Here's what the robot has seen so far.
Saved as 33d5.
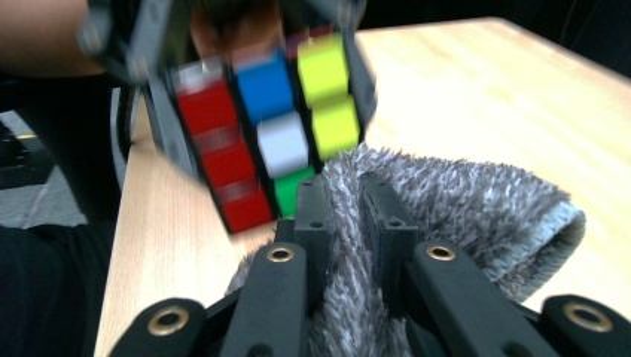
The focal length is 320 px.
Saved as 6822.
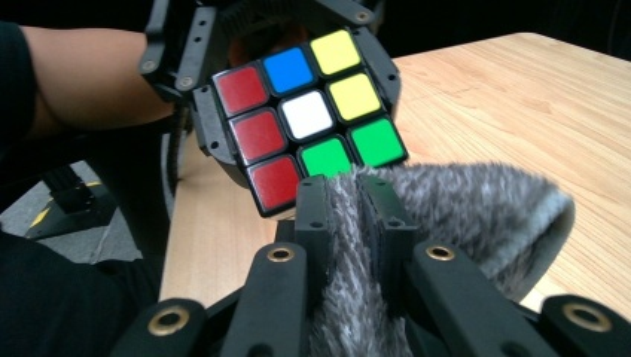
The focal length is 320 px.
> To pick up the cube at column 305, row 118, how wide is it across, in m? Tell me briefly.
In reality, the cube at column 305, row 118 is 0.016 m wide.
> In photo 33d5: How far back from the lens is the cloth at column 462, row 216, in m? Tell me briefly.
The range from the camera to the cloth at column 462, row 216 is 0.083 m.
